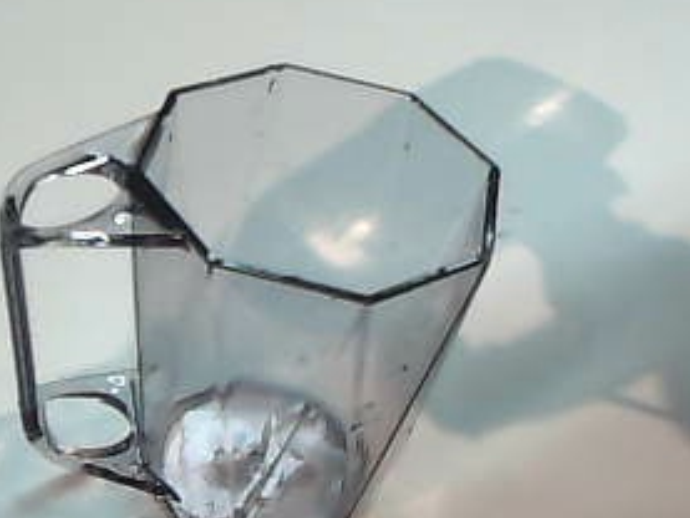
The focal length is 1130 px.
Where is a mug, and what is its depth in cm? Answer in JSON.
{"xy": [305, 217], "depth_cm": 28.7}
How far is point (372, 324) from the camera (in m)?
0.221
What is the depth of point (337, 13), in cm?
50.1
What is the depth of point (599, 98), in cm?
47.9
